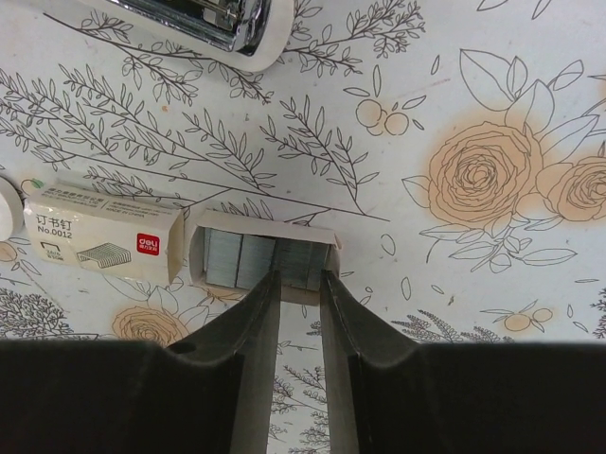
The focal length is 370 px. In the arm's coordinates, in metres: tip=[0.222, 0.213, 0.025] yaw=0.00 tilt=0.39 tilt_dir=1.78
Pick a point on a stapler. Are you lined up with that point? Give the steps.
Stapler: at (242, 33)
Going straight down, the gripper lands at: (300, 273)
Error right in the picture ≈ -0.015 m
Error up in the picture ≈ 0.087 m
Picture right, in the arm's axes = (cos(yaw), sin(yaw)) = (cos(0.00), sin(0.00)) = (1.000, 0.000)
Picture up, in the arm's axes = (-sin(yaw), cos(yaw)) = (0.000, 1.000)
Move = error right × picture right + error up × picture up = -0.015 × (1.000, 0.000) + 0.087 × (0.000, 1.000) = (-0.015, 0.087) m
Target = tip + move = (0.222, 0.213) + (-0.015, 0.087) = (0.207, 0.300) m
Distance to move = √((-0.015)² + 0.087²) = 0.088 m
Lined up (within 0.02 m)? 0.088 ≥ 0.02, so no
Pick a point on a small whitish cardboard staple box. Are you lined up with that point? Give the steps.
Small whitish cardboard staple box: at (104, 234)
Going straight down, the gripper lands at: (300, 273)
Error right in the picture ≈ -0.072 m
Error up in the picture ≈ 0.021 m
Picture right, in the arm's axes = (cos(yaw), sin(yaw)) = (cos(0.00), sin(0.00)) = (1.000, 0.000)
Picture up, in the arm's axes = (-sin(yaw), cos(yaw)) = (0.000, 1.000)
Move = error right × picture right + error up × picture up = -0.072 × (1.000, 0.000) + 0.021 × (0.000, 1.000) = (-0.072, 0.021) m
Target = tip + move = (0.222, 0.213) + (-0.072, 0.021) = (0.150, 0.234) m
Distance to move = √((-0.072)² + 0.021²) = 0.075 m
Lined up (within 0.02 m)? 0.075 ≥ 0.02, so no
